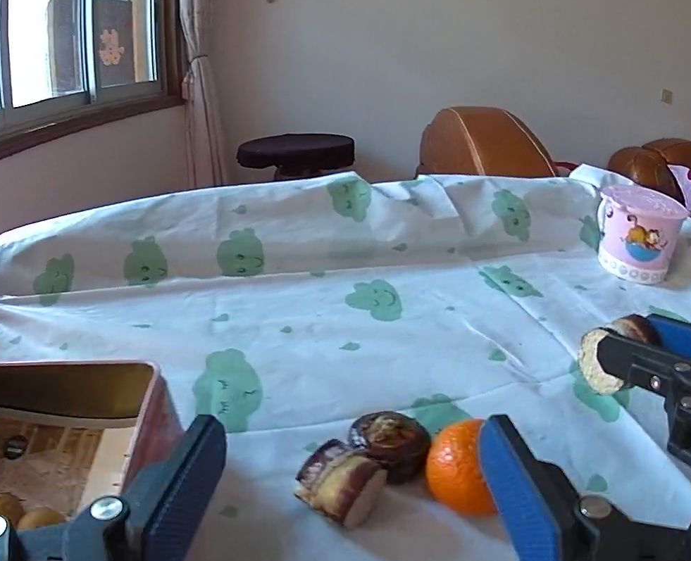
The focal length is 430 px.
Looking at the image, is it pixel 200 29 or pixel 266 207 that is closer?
pixel 266 207

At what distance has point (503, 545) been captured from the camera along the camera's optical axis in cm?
15.0

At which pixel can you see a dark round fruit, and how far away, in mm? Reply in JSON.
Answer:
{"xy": [391, 440], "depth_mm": 186}

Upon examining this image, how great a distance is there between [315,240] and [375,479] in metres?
0.264

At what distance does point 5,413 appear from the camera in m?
0.199

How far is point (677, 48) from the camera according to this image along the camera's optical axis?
1832mm

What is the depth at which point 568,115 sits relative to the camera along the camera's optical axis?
2186mm

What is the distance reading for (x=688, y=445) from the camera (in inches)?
3.43

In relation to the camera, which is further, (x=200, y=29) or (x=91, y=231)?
(x=200, y=29)

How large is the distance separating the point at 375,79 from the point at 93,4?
154.0cm

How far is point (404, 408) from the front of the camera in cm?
23.1

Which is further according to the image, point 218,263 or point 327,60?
point 327,60

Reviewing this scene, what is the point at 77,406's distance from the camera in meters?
0.207

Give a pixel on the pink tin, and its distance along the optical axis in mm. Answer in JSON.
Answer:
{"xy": [10, 383], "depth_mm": 195}

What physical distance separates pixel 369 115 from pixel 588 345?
2.382 m

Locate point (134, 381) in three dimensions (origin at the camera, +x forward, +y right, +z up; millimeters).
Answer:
(200, -109, -51)

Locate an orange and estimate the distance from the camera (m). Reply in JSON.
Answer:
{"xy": [458, 465], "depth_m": 0.160}

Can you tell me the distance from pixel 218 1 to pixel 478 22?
1.496 meters

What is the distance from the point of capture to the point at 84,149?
1.367 metres

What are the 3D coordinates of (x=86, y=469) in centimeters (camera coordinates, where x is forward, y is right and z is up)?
(18.1, -13.7, -9.7)

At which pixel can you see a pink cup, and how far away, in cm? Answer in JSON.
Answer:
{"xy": [637, 244], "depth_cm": 36.0}
